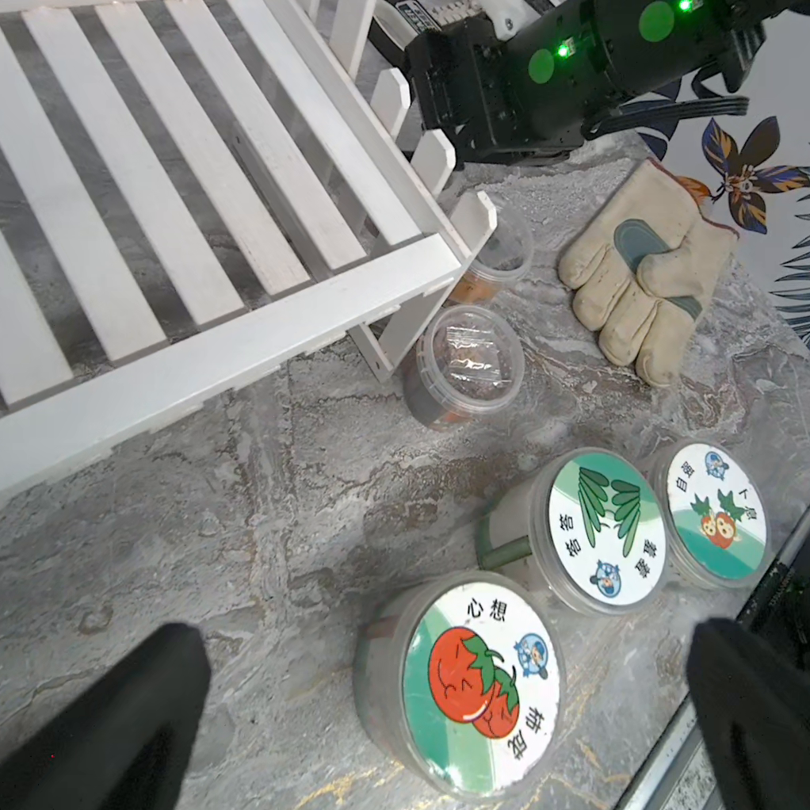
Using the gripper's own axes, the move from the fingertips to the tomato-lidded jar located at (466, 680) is 7 mm right, 136 mm down and 85 mm forward.
